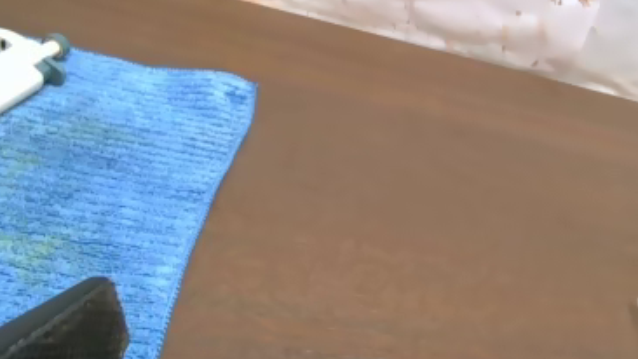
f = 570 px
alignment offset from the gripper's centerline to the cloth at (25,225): Left by 19.1 centimeters, then down by 10.9 centimeters
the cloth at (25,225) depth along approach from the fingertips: 14.6 centimeters
